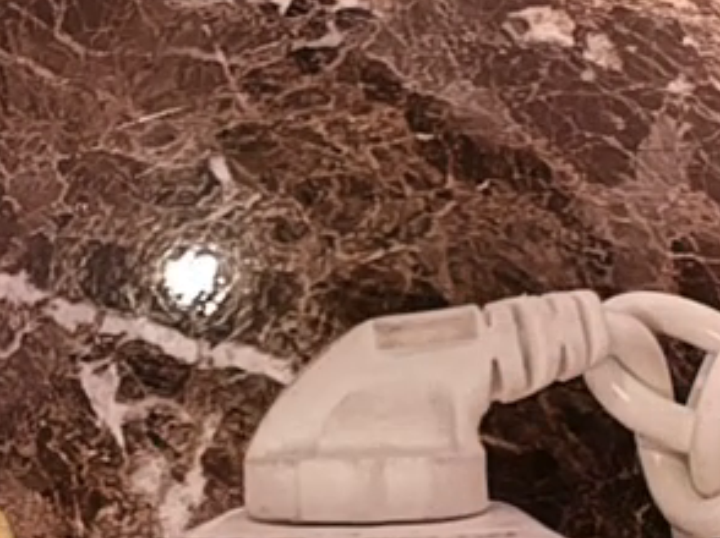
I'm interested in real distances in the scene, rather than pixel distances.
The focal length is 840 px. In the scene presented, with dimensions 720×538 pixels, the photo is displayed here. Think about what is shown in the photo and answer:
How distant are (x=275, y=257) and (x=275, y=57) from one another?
0.051m

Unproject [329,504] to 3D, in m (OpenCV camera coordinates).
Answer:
(-0.004, 0.029, 0.101)

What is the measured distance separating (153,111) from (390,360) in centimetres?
11.0

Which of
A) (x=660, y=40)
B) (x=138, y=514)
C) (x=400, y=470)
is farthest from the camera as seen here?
(x=660, y=40)

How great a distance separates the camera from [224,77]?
19.5cm

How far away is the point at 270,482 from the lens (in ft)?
0.349

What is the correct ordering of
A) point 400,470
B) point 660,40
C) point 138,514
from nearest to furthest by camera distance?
1. point 400,470
2. point 138,514
3. point 660,40

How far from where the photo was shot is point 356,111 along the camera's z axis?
0.617 feet

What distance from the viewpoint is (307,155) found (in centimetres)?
18.6

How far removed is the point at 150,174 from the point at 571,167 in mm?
94

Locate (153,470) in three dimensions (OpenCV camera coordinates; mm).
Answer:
(-43, 41, 166)

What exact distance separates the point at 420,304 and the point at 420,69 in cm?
5.6

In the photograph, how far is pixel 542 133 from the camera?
0.182 meters

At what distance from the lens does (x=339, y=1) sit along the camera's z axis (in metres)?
0.198

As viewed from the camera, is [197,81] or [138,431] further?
[197,81]

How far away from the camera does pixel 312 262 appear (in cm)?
17.7

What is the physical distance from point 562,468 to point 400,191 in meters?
0.067

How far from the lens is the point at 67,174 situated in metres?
0.191

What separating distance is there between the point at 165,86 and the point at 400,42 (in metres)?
0.057

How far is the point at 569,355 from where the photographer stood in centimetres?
11.4

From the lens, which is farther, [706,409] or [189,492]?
[189,492]

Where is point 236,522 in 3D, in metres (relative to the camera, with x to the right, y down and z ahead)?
(-0.016, 0.033, 0.105)

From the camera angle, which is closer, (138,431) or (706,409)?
(706,409)
